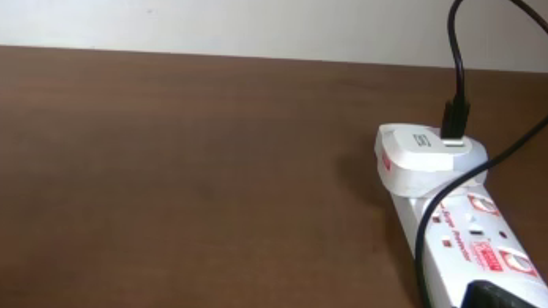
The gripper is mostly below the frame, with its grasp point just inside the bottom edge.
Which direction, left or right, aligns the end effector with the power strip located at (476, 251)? right
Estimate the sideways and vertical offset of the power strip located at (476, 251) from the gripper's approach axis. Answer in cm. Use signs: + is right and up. 15.8, -13.5
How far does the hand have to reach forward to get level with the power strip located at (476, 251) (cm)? 17.8
